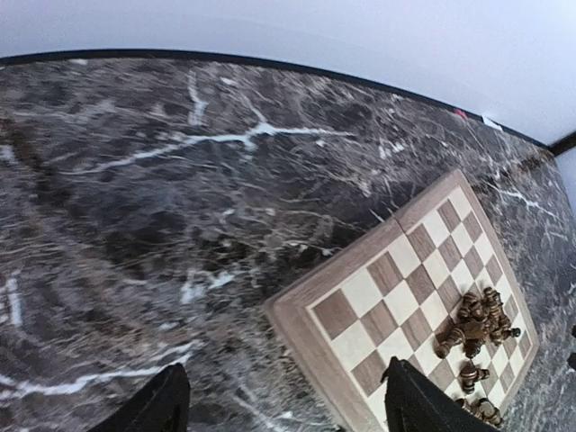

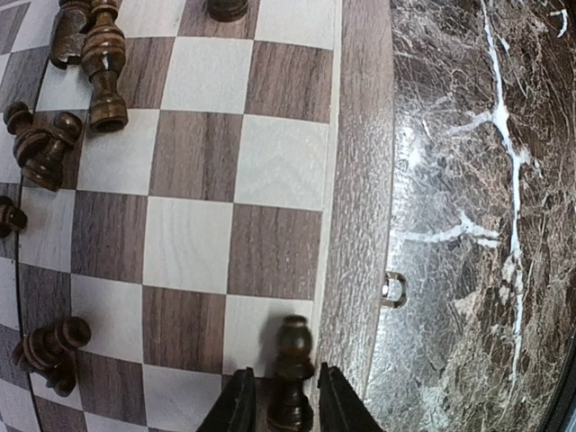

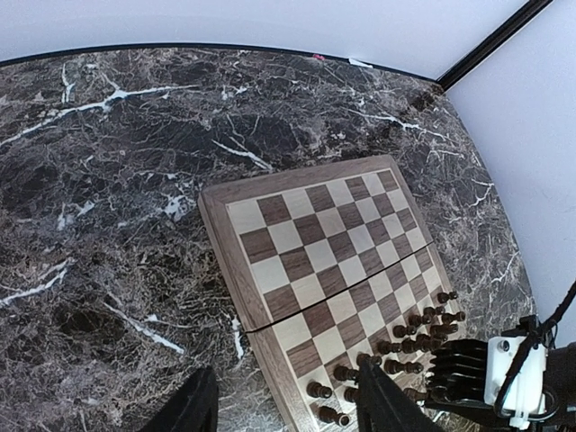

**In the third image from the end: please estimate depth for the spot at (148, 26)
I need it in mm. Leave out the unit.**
269

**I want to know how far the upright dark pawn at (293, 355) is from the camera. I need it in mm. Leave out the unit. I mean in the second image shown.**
93

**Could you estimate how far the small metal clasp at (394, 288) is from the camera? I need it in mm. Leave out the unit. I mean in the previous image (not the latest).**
130

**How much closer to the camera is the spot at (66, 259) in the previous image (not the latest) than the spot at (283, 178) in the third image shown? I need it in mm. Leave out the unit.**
242

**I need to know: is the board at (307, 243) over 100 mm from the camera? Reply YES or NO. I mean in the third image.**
YES

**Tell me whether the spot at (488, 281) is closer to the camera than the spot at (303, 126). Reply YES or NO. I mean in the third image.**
NO

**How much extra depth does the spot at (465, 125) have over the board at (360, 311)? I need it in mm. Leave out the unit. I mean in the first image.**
177

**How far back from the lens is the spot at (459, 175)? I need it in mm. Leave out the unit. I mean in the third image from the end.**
331

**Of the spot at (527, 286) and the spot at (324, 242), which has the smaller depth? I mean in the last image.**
spot at (324, 242)

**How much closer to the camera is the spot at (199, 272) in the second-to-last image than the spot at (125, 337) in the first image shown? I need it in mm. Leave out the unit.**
100

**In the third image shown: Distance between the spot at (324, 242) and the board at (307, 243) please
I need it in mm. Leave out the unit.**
21

